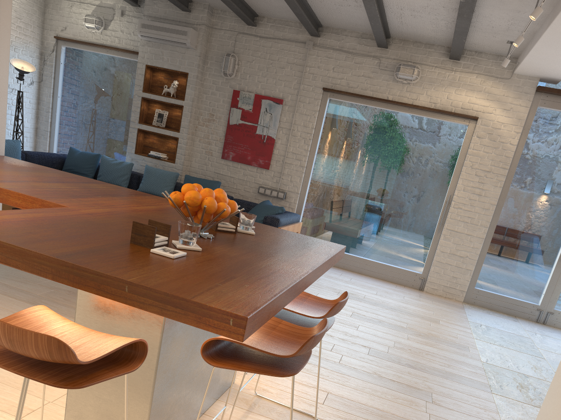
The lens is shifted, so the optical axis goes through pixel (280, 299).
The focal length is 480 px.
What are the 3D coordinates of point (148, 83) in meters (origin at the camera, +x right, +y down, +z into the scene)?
(-1.93, -3.14, 6.97)

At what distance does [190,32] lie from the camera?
634 cm

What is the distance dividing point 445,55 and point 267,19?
2.38 meters

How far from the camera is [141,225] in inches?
67.5

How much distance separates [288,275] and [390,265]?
16.8 ft

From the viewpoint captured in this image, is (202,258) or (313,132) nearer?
(202,258)

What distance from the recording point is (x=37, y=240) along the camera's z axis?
1.51 meters

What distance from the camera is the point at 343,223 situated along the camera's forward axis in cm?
679

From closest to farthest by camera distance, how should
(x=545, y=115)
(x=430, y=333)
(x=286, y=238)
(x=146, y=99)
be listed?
1. (x=286, y=238)
2. (x=430, y=333)
3. (x=545, y=115)
4. (x=146, y=99)

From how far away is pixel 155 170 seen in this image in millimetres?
6738

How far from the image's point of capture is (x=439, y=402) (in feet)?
10.6

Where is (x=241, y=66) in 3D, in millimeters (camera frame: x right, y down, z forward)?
(-535, -3227, 6619)

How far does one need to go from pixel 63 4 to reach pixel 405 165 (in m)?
5.63

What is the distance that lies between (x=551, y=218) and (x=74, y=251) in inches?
243

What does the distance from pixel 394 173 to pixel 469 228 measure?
1.23 meters

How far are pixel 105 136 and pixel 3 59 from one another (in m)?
4.60

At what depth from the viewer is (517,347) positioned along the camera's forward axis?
195 inches

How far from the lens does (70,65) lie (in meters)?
7.45

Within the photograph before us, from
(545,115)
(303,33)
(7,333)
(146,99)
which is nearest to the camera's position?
(7,333)

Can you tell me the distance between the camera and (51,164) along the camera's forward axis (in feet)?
22.6

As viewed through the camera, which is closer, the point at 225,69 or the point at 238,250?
the point at 238,250

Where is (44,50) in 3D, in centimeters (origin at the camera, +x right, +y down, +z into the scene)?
(-367, -386, 742)
